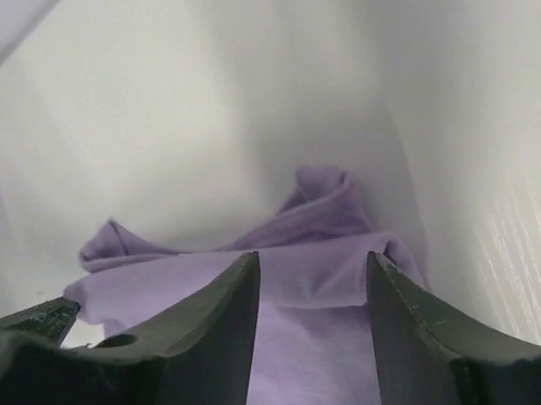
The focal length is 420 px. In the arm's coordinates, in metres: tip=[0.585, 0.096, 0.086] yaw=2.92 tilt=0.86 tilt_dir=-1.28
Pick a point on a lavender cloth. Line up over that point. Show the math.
Lavender cloth: pixel (300, 384)
Where the gripper would land: (370, 228)
Error right in the picture ≈ -0.040 m
Error up in the picture ≈ -0.092 m
Picture right, in the arm's axes = (cos(yaw), sin(yaw)) = (cos(2.92), sin(2.92)) = (-0.976, 0.220)
Picture up, in the arm's axes = (-sin(yaw), cos(yaw)) = (-0.220, -0.976)
Move = error right * picture right + error up * picture up = -0.040 * (-0.976, 0.220) + (-0.092) * (-0.220, -0.976) = (0.059, 0.081) m
New position = tip + move = (0.585, 0.096) + (0.059, 0.081) = (0.644, 0.177) m
Distance to move = sqrt(0.059^2 + 0.081^2) = 0.100 m
Lined up to begin with (within 0.02 m)? 0.100 >= 0.02, so no
